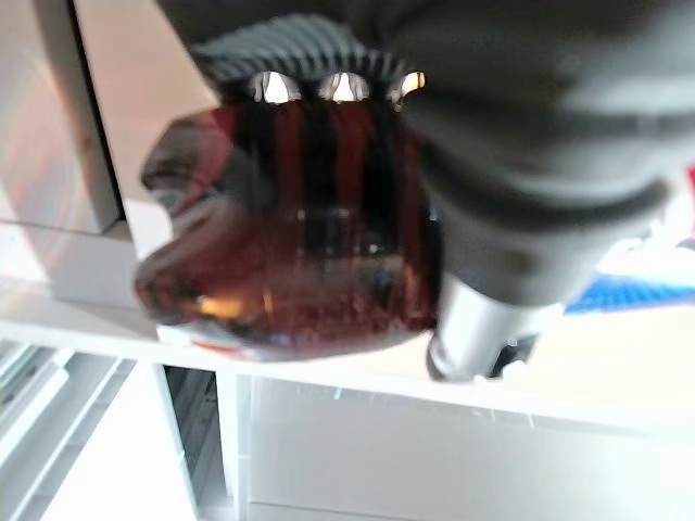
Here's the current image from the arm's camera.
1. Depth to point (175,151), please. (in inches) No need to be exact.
3 inches
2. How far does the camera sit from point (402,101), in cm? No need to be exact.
6 centimeters
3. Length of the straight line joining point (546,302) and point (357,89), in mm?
66 millimeters
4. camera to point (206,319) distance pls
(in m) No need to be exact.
0.08 meters
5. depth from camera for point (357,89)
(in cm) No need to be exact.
8 centimeters
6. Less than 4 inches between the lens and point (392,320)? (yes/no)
Yes
